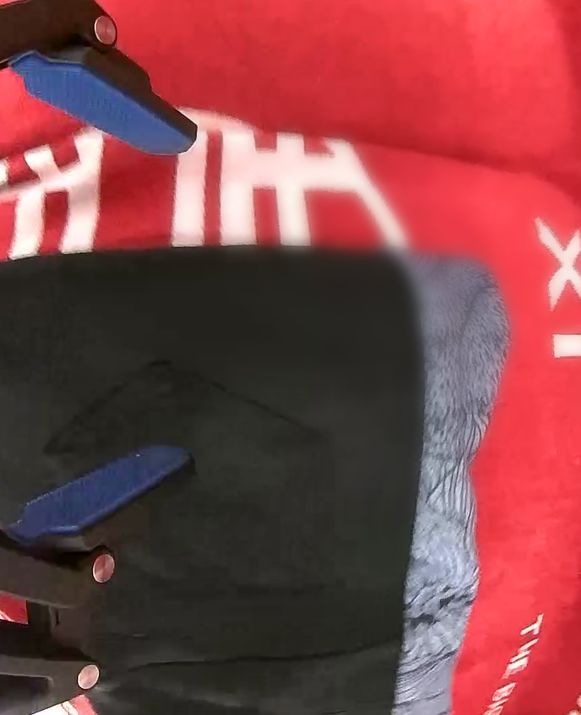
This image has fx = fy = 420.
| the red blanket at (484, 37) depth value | 203 millimetres |
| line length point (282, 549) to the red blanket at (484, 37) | 325 millimetres |
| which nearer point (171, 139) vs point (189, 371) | point (171, 139) |
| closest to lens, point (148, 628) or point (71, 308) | point (71, 308) |
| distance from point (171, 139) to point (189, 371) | 64 millimetres |
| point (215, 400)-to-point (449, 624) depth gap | 34 millimetres |
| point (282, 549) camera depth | 135 millimetres |
